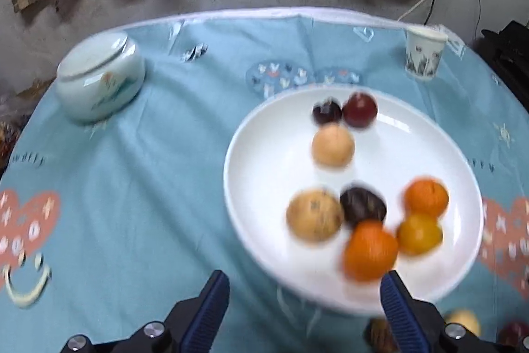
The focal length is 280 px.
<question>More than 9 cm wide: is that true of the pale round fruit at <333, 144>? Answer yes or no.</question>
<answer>No</answer>
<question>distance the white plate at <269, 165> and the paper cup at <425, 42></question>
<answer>31.3 cm</answer>
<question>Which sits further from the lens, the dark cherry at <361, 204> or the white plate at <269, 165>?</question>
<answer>The white plate</answer>
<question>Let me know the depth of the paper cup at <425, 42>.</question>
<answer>35.6 cm</answer>
